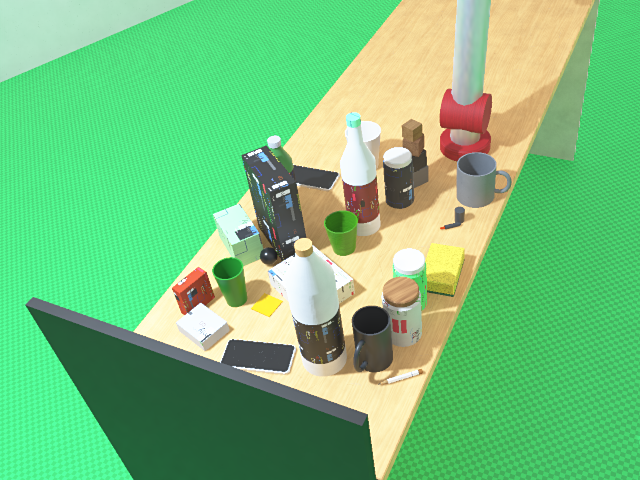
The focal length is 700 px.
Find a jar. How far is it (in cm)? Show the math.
Pixel: (403, 310)
Endpoints: (388, 312), (420, 311)
Apparent size = sqrt((420 - 388)^2 + (312 - 311)^2) = 32 px
Actual size ≈ 6.0 cm
Distance = focal length * actual size / apparent size = 700 * 6.0 / 32 = 131.2 cm
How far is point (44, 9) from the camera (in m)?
3.836
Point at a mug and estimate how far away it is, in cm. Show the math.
Pixel: (480, 185)
Endpoints: (484, 153), (484, 206)
Apparent size = 206 - 153 = 53 px
Actual size ≈ 12.4 cm
Distance = focal length * actual size / apparent size = 700 * 12.4 / 53 = 163.8 cm
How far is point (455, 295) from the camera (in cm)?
145.1
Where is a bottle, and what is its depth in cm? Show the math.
Pixel: (315, 311)
Endpoints: (291, 311), (338, 302)
Apparent size = sqrt((338 - 291)^2 + (311 - 302)^2) = 48 px
Actual size ≈ 8.4 cm
Distance = focal length * actual size / apparent size = 700 * 8.4 / 48 = 122.5 cm
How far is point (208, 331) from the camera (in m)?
1.421
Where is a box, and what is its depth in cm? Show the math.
Pixel: (239, 234)
Endpoints: (224, 209), (254, 261)
Apparent size = sqrt((254 - 224)^2 + (261 - 209)^2) = 60 px
Actual size ≈ 14.2 cm
Distance = focal length * actual size / apparent size = 700 * 14.2 / 60 = 165.7 cm
